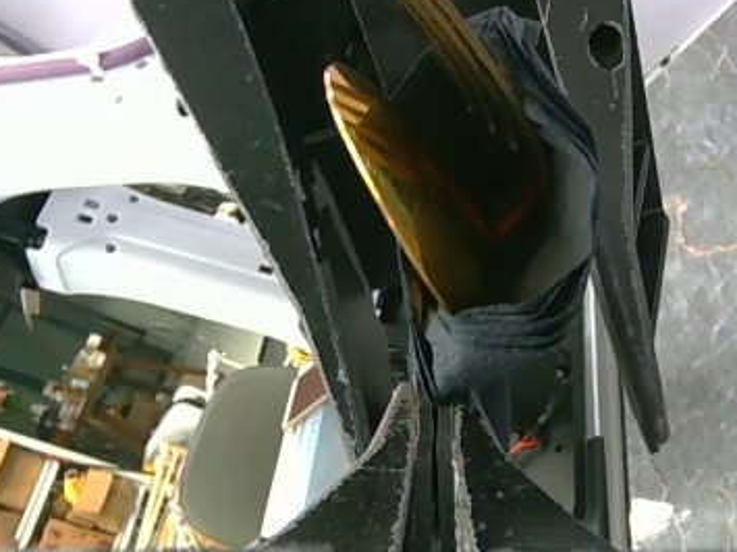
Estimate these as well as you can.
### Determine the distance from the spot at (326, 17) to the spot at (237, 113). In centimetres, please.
2.9 centimetres

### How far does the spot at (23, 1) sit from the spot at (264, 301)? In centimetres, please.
44.5 centimetres

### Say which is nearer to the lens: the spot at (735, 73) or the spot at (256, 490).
The spot at (735, 73)

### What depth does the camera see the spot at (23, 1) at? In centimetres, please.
74.1 centimetres

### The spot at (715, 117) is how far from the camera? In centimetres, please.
51.6 centimetres

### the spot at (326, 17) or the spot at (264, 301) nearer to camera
The spot at (326, 17)

